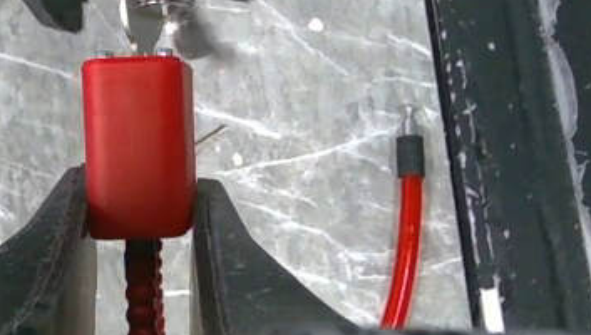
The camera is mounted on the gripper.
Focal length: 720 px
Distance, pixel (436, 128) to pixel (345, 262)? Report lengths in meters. around 0.102 meters
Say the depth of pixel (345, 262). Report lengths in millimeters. around 471 millimeters
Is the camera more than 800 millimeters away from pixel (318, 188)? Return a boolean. false
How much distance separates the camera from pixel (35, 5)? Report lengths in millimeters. around 135 millimeters
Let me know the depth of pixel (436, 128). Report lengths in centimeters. around 47.8 centimeters
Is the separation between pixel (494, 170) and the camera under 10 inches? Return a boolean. false
